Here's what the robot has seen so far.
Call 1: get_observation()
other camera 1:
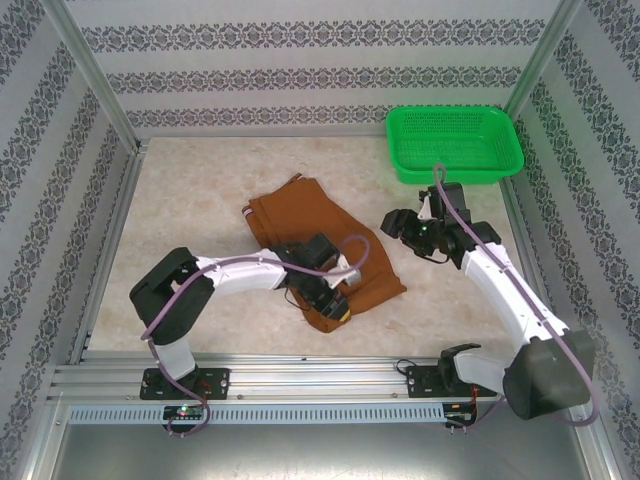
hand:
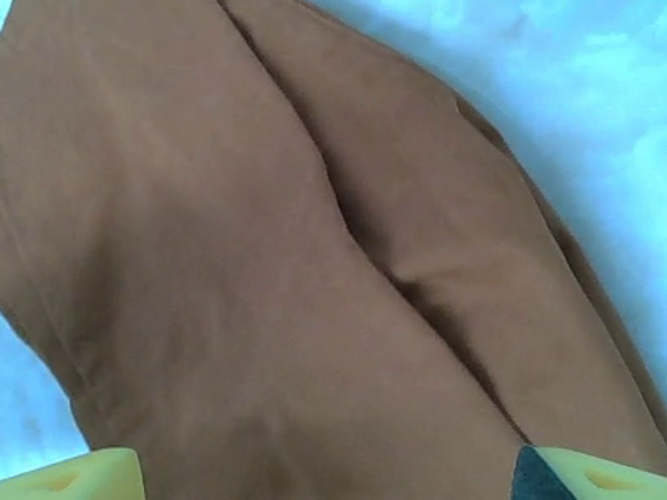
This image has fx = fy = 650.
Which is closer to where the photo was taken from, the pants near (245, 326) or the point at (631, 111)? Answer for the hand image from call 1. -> The point at (631, 111)
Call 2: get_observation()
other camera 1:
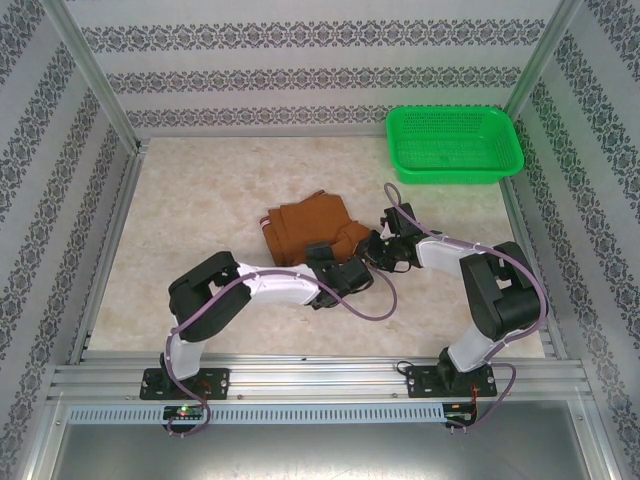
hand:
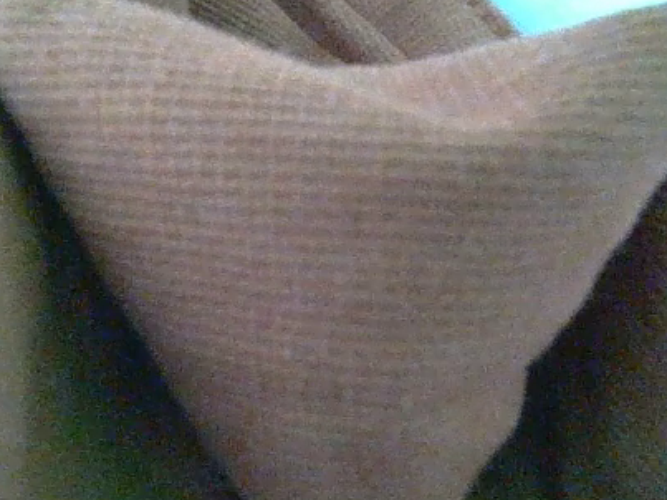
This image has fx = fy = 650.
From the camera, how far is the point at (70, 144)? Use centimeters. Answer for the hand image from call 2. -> 5.2 cm
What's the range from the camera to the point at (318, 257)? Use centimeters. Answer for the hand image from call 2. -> 5.2 cm
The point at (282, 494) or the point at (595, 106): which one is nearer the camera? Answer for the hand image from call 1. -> The point at (595, 106)
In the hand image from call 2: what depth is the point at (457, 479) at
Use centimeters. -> 7.0 cm
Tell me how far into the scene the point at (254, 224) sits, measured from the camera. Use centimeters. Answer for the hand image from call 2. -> 5.1 cm
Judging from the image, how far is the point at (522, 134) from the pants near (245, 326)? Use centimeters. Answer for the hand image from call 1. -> 14.1 cm
